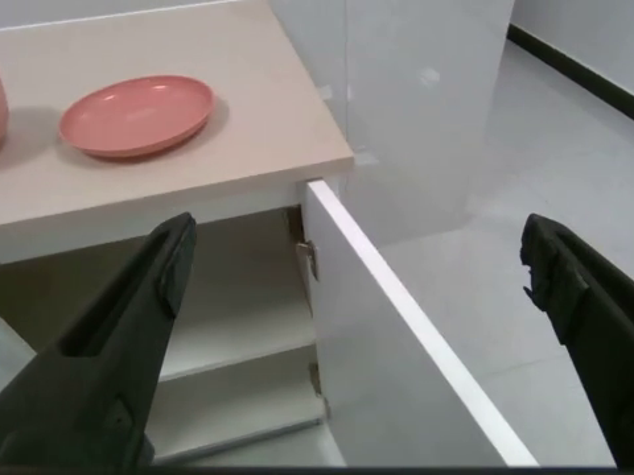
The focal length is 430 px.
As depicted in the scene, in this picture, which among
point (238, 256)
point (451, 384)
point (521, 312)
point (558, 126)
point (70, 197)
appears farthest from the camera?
point (558, 126)

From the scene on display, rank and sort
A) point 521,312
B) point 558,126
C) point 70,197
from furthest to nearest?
point 558,126, point 521,312, point 70,197

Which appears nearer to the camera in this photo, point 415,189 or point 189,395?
point 189,395

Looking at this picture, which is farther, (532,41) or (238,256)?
(532,41)

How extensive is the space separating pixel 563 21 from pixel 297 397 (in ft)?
6.448

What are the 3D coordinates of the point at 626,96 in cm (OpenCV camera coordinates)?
(123.1, -56.1, 165.4)

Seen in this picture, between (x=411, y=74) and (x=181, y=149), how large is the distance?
2.506ft

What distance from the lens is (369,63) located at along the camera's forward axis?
39.27 inches

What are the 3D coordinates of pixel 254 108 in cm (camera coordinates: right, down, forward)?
(-7.4, -14.9, 50.0)

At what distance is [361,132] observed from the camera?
113.5cm

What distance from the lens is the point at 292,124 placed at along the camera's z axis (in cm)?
47.0

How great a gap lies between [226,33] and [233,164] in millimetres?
367

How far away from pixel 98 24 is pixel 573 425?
1.256m

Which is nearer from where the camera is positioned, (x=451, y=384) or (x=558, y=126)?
(x=451, y=384)

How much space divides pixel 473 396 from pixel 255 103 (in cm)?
39.3

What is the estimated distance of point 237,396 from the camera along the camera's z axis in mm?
904

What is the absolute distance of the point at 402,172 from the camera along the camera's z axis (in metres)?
1.273

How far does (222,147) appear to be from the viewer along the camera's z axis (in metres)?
0.449

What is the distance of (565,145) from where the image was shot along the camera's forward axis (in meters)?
1.573

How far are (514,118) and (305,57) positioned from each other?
112.3cm

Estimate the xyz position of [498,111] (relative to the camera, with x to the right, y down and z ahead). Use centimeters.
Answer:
(74.5, -52.0, 174.0)

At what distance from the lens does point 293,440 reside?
96.5 cm

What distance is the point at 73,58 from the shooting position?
0.650 metres
